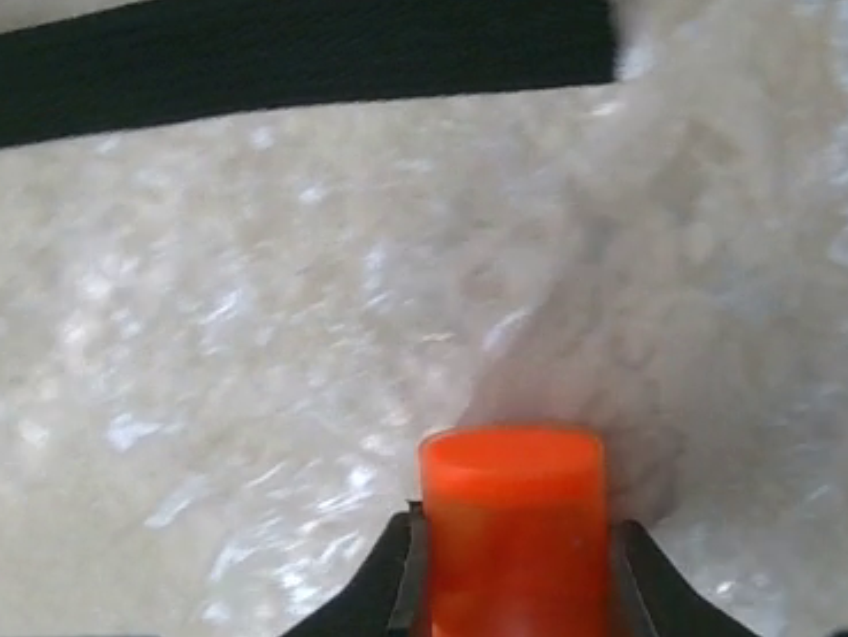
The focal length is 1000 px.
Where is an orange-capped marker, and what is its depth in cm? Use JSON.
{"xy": [513, 479], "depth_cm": 13.0}
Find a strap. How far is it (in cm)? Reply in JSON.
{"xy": [472, 19], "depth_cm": 13.6}
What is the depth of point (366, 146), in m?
0.148
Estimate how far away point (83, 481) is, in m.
0.170
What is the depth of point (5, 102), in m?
0.149
